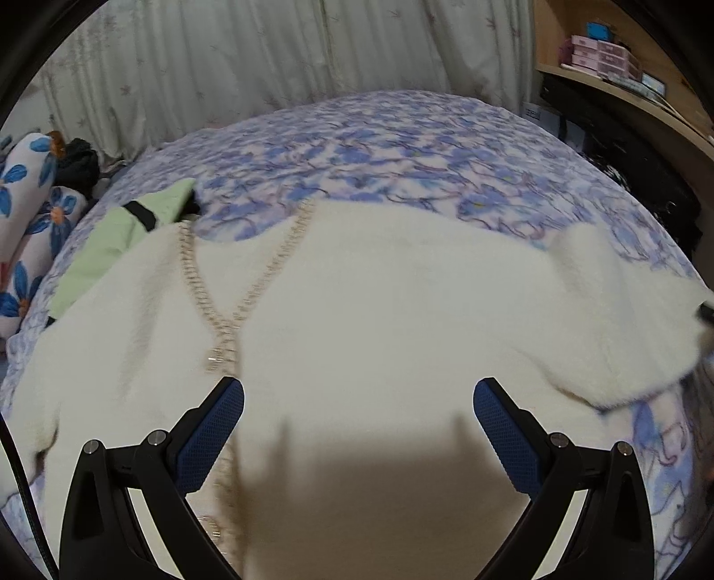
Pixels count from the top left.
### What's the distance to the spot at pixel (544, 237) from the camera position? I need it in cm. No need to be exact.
Close to 26 cm.

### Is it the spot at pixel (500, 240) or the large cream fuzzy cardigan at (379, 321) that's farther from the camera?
The more distant is the spot at pixel (500, 240).

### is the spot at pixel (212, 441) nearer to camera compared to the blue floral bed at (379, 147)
Yep.

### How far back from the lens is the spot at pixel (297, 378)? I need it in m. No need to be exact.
0.17 m from the camera.

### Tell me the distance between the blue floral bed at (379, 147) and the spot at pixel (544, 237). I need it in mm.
About 323 mm, straight-line.

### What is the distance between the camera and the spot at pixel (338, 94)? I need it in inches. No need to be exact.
Looks like 37 in.

